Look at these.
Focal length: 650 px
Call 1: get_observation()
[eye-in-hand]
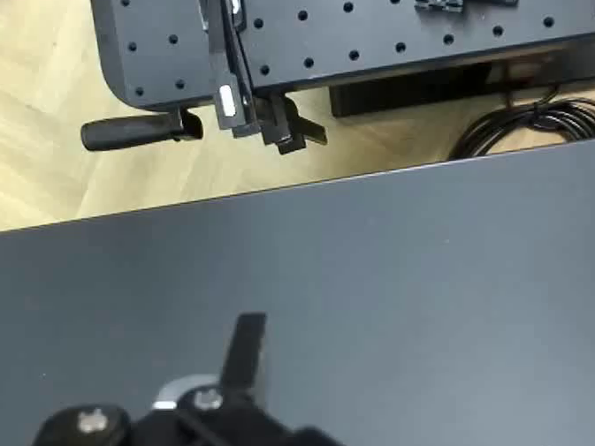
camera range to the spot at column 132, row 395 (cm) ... 49.0
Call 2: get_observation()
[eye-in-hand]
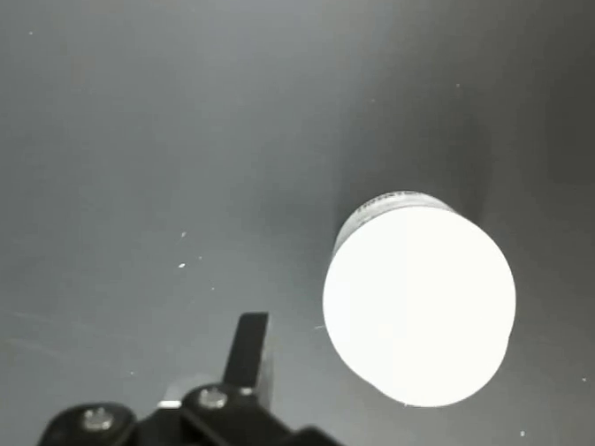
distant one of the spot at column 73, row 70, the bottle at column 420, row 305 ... spot at column 73, row 70
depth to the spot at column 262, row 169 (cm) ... 26.1
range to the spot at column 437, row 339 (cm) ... 17.1
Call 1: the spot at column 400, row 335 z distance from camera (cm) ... 44.1
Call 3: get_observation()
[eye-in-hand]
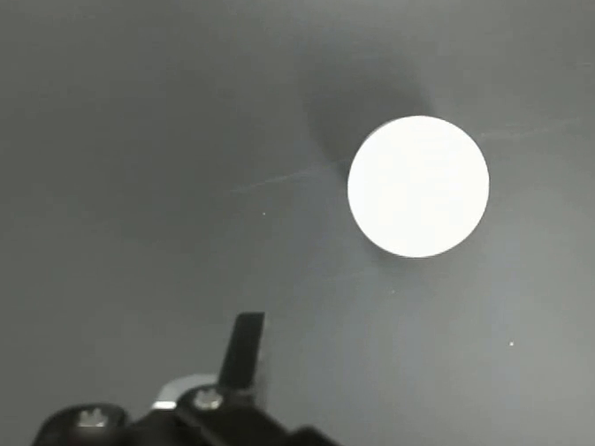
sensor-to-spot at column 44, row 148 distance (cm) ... 35.0
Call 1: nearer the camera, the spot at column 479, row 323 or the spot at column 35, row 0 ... spot at column 479, row 323
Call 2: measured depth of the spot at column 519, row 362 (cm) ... 26.2
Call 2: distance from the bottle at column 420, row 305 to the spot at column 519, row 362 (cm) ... 11.4
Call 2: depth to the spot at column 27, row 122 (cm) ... 26.7
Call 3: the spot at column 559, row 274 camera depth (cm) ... 33.1
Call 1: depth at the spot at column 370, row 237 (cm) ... 44.0
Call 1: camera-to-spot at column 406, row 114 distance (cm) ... 116.3
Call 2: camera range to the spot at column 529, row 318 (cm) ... 26.0
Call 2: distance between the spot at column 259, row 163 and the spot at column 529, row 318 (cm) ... 12.6
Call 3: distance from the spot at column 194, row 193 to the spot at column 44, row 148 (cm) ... 8.2
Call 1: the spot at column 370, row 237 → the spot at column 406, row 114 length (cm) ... 76.4
